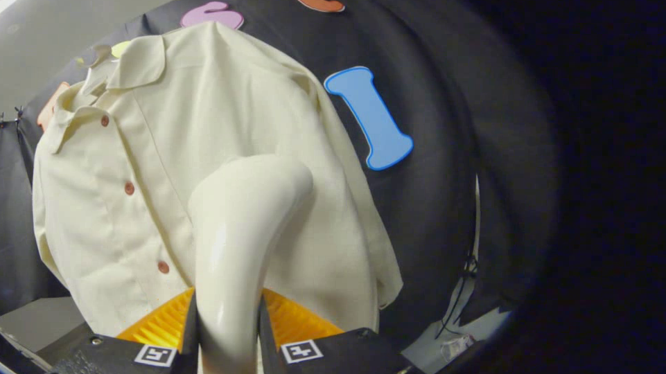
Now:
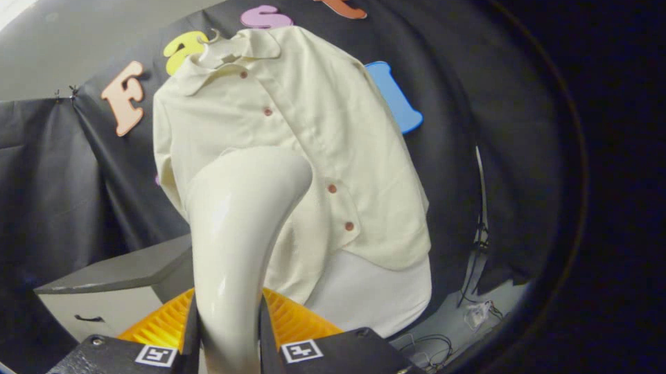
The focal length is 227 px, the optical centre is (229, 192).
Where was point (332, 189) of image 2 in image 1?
hidden
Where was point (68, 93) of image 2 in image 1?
[14, 116]
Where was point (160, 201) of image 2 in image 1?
hidden
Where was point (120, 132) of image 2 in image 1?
hidden
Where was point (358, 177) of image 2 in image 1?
hidden
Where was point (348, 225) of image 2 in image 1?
hidden
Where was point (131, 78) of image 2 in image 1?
hidden
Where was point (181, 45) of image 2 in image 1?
hidden
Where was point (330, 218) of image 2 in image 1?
hidden
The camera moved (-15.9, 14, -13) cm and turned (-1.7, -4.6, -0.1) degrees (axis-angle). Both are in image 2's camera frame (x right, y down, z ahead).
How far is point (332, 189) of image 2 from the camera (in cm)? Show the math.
In image 1: hidden, so can't triangulate
Depth by eye: about 32.3 cm
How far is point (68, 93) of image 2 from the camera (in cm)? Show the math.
In image 1: (14, 116)
Lens distortion: too large to triangulate
Depth by eye: about 90.6 cm
